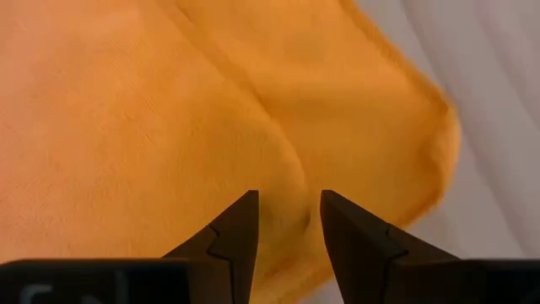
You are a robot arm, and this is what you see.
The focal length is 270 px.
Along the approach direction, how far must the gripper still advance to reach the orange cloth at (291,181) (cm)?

0.9 cm

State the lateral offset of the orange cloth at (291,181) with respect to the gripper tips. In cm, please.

0.1 cm to the left

